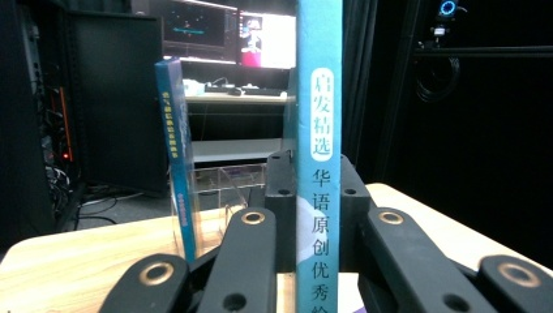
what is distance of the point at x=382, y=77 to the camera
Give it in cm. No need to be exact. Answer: 153 centimetres
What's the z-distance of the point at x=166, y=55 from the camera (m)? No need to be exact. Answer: 1.65 metres
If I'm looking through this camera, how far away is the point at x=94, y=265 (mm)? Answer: 409 millimetres
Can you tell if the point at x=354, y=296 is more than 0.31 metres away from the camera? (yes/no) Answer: Yes
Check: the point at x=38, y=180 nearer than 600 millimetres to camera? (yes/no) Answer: No
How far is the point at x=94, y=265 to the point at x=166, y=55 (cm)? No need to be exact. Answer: 151 centimetres
